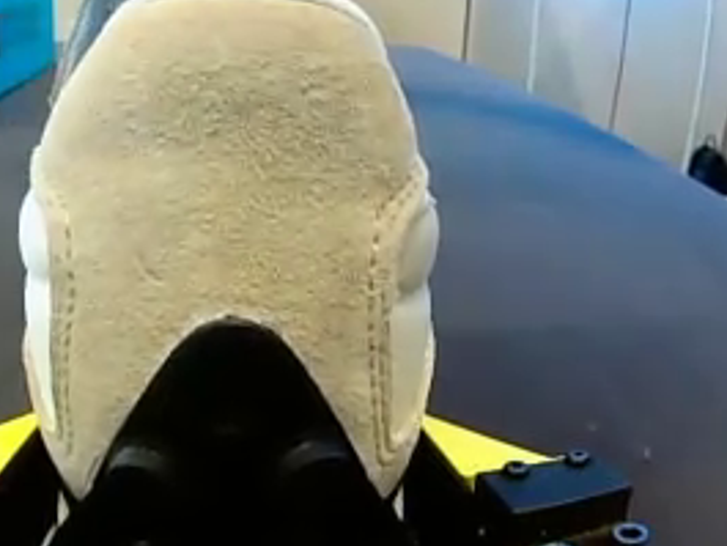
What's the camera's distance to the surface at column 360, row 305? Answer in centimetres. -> 8.3 cm.
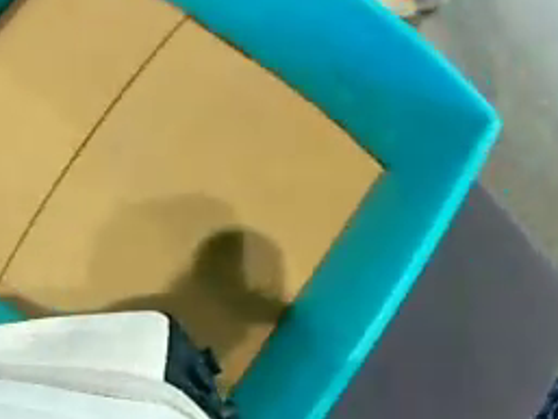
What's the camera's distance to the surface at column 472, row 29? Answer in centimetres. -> 139.4 cm.
